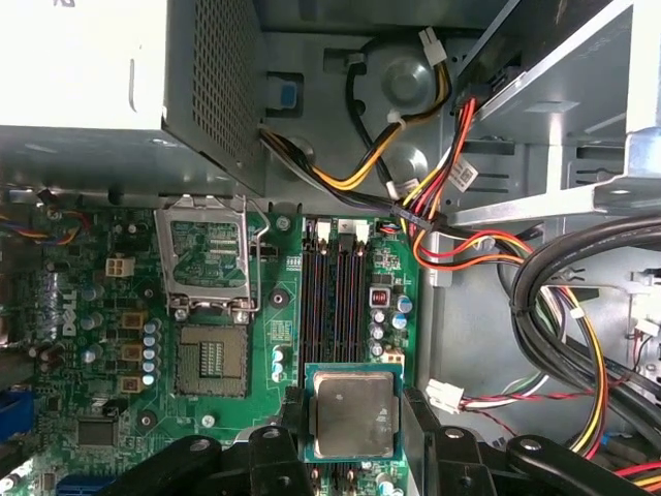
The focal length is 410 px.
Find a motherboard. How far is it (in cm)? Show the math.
Position in the image: (140, 369)
Edge pixels: (29, 352), (414, 350)
Apparent size = √((414 − 29)² + (352 − 350)²) = 385 px
Physical size ≈ 21.7 cm
Depth = focal length × physical size ÷ apparent size = 410 × 21.7 ÷ 385 = 23.1 cm
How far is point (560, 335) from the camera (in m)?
0.222
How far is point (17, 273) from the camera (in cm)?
23.0
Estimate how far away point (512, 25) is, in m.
0.164
